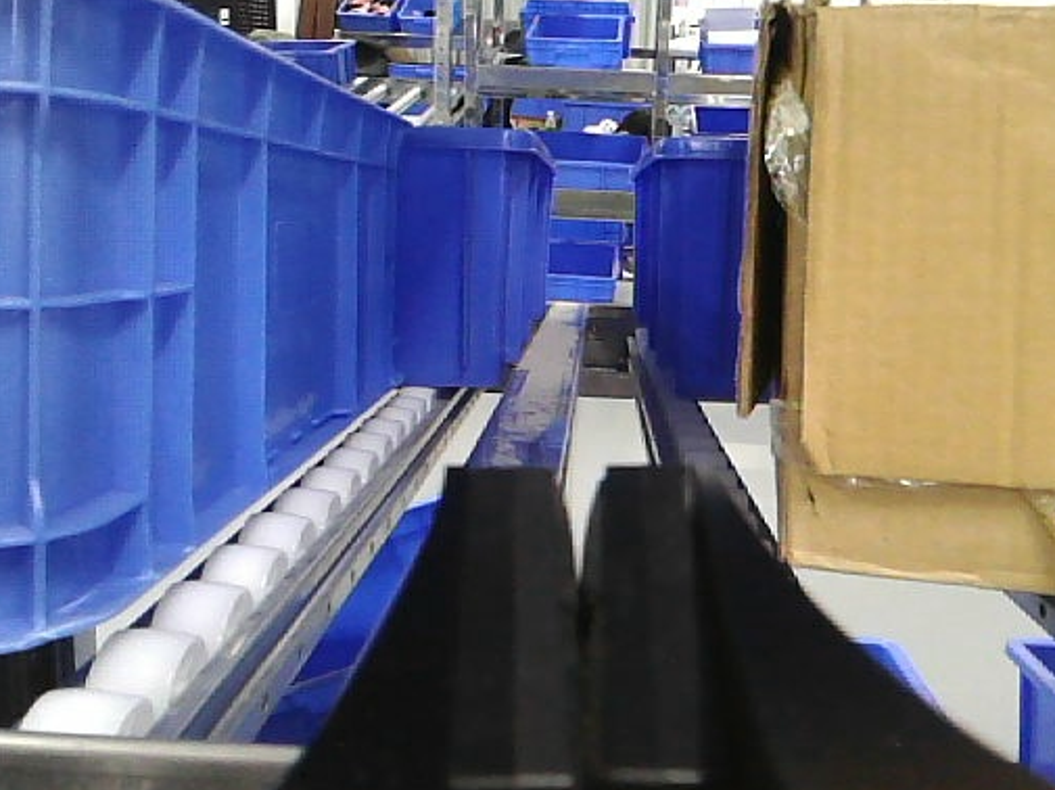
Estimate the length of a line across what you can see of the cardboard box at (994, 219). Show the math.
Physical span ≈ 19.8 cm
Endpoints: (992, 585), (996, 9)
Span in pixels = √((996 - 992)² + (585 - 9)²) = 576 px
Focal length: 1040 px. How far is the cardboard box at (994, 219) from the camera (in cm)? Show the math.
Depth = focal length × physical span / span in pixels = 1040 × 19.8 / 576 = 35.8 cm
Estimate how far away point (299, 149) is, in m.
0.437
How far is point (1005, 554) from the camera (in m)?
0.361
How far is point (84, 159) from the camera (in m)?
0.270
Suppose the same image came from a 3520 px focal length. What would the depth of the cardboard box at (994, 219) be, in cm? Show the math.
Depth = focal length × physical span / span in pixels = 3520 × 19.8 / 576 = 121.0 cm
